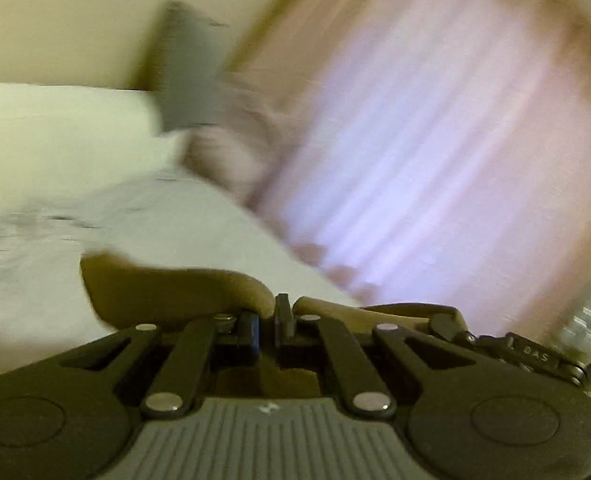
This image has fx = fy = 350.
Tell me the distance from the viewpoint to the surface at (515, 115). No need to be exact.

The camera is 1.4 metres from the surface at (515, 115).

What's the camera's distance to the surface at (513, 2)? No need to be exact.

The surface at (513, 2) sits about 1.2 metres away.

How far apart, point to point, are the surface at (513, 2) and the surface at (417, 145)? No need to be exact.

It comes to 1.0 metres.

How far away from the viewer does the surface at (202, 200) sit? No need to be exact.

Maybe 1.1 metres.

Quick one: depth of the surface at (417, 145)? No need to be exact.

Roughly 1.5 metres.

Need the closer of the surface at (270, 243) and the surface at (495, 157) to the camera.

Closer: the surface at (270, 243)

